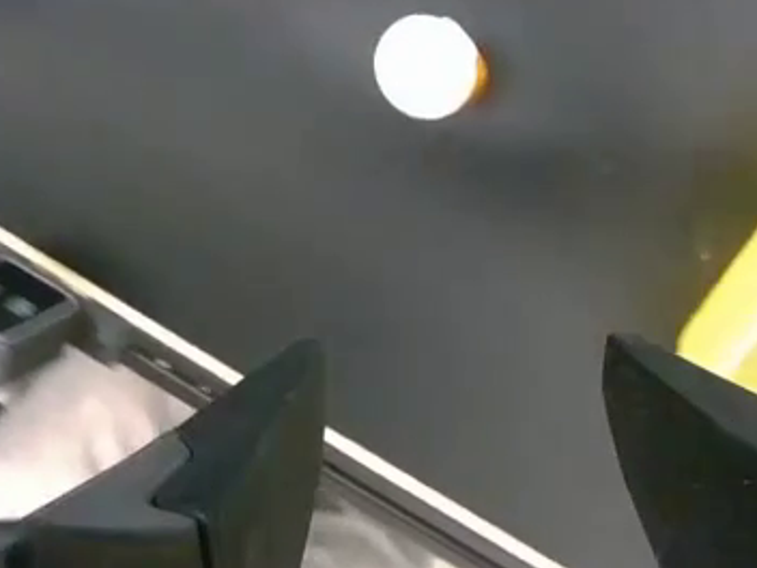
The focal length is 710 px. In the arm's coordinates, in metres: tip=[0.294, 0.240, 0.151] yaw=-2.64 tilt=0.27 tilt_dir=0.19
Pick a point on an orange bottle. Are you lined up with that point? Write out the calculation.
Orange bottle: pixel (426, 65)
Spot straight below the gripper: (552, 189)
Offset right in the image ≈ -0.032 m
Offset up in the image ≈ 0.044 m
Image right, in the arm's axes = (cos(yaw), sin(yaw)) = (cos(-2.64), sin(-2.64)) = (-0.877, -0.481)
Image up, in the arm's axes = (-sin(yaw), cos(yaw)) = (0.481, -0.877)
Move = offset right * image right + offset up * image up = -0.032 * (-0.877, -0.481) + 0.044 * (0.481, -0.877) = (0.049, -0.023) m
New position = tip + move = (0.294, 0.240) + (0.049, -0.023) = (0.343, 0.217) m
Distance to move = sqrt(0.049^2 + (-0.023)^2) = 0.054 m
Lined up (within 0.02 m)? 0.054 >= 0.02, so no
